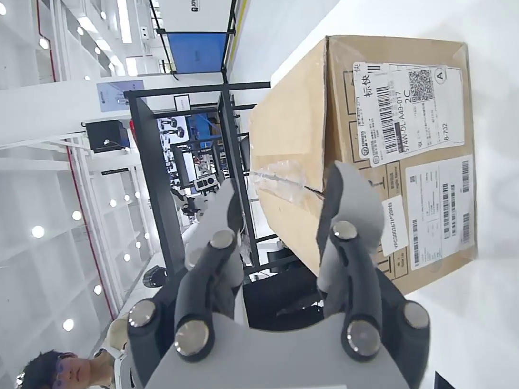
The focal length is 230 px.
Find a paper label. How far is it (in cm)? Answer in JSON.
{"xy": [394, 239], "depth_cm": 20.6}
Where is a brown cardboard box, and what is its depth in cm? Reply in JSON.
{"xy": [303, 127], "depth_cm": 22.3}
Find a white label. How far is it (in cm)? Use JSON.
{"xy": [440, 188], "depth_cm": 22.0}
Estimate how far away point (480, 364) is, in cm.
25.7
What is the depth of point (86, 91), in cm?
305.3
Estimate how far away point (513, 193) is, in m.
0.206
